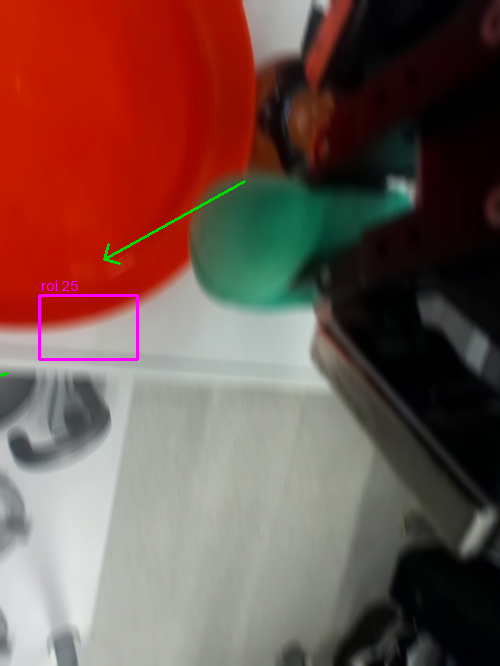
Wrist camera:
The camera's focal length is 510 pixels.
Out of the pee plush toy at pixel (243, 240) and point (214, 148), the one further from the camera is point (214, 148).
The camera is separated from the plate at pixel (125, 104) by 21.2 centimeters.
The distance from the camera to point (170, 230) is 22.8 centimeters.
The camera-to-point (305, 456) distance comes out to 140.6 centimeters.
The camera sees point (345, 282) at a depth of 11.8 centimeters.
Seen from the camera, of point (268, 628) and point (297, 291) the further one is point (268, 628).
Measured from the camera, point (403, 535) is 169.9 centimeters away.
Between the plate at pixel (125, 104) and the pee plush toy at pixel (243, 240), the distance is 10.9 centimeters.
